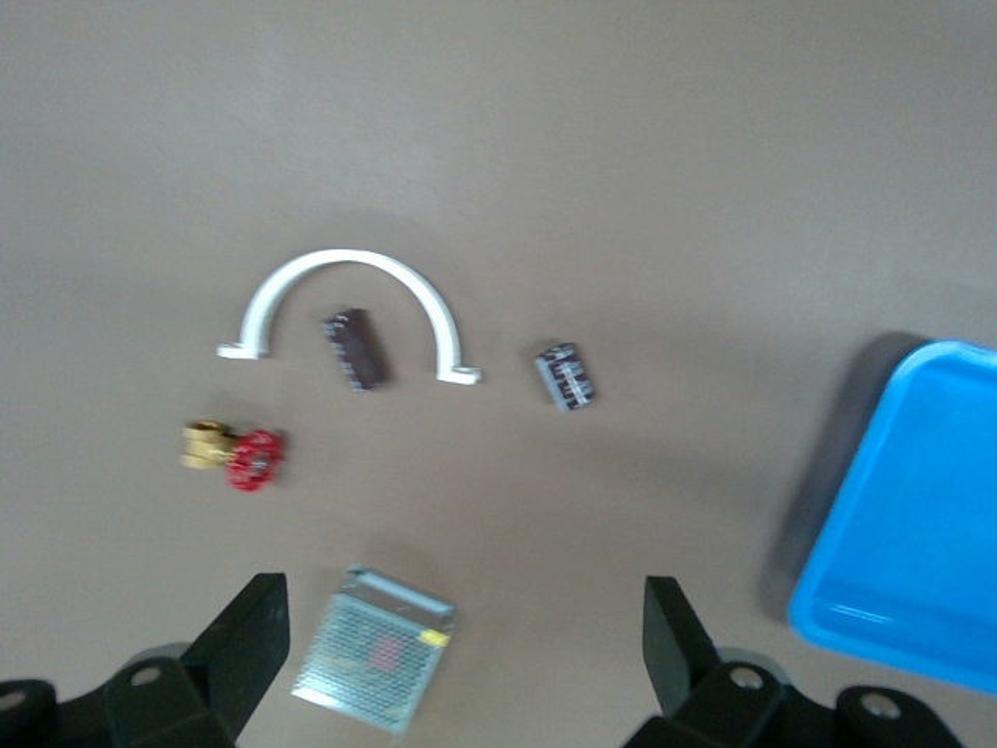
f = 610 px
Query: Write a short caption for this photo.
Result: Small hardware parts on a grey surface
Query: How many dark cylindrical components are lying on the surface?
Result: Two
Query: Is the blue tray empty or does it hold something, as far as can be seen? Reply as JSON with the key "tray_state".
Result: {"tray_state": "empty"}
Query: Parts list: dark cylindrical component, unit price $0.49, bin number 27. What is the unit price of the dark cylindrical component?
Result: $0.49
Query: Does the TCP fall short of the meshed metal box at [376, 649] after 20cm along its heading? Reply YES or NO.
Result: YES
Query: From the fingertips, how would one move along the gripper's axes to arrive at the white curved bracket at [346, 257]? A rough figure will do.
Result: 11cm left, 13cm up and 30cm forward to get there.
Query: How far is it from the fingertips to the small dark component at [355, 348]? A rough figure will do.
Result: About 33cm straight-line.
